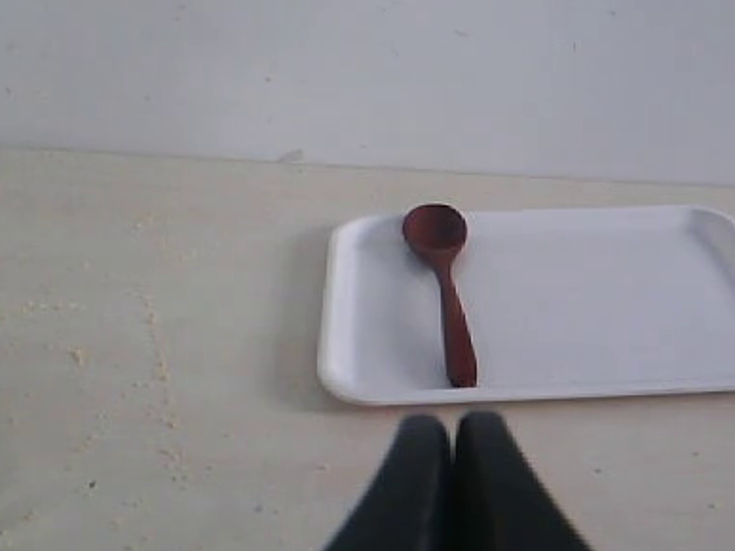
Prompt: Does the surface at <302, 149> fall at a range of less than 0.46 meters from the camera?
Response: no

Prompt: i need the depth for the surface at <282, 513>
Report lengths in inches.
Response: 16.0 inches

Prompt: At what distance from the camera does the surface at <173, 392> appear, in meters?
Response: 0.483 meters

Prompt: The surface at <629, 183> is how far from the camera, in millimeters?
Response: 669 millimeters

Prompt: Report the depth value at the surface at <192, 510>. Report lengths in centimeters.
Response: 41.2 centimeters

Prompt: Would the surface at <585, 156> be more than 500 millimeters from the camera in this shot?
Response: yes

